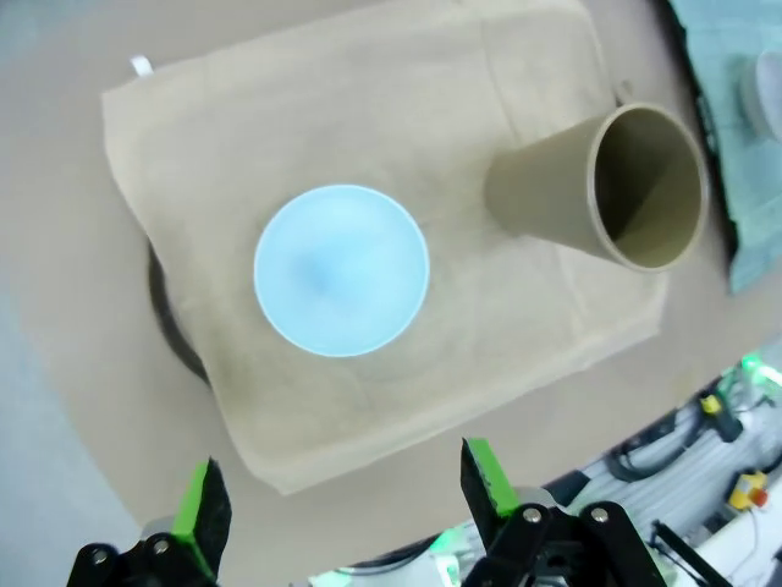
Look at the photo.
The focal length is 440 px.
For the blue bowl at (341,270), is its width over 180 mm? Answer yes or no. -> no
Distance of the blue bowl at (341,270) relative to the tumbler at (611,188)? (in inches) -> approx. 7.7 in
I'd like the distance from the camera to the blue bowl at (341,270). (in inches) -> approx. 12.2 in
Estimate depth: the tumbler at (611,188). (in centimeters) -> approx. 26.7 cm
